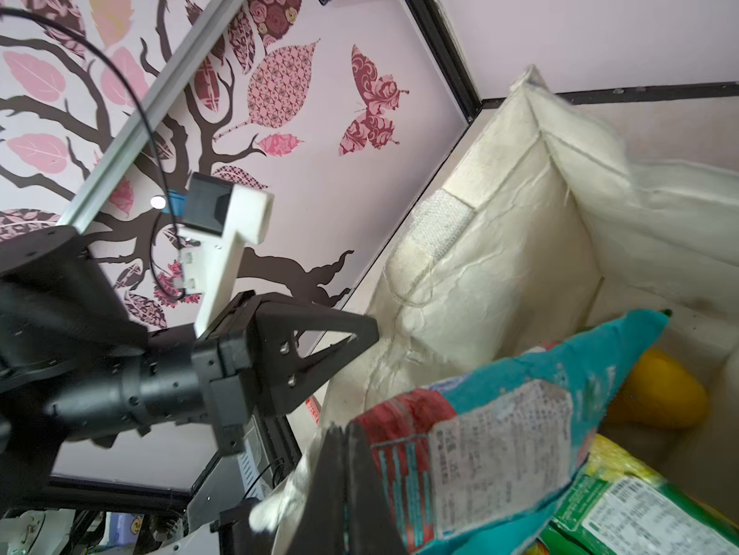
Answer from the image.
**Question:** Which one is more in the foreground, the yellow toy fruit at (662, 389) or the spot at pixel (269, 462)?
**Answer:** the yellow toy fruit at (662, 389)

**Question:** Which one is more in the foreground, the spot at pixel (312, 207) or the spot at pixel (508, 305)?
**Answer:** the spot at pixel (508, 305)

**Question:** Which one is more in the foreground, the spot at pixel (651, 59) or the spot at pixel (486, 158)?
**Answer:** the spot at pixel (486, 158)

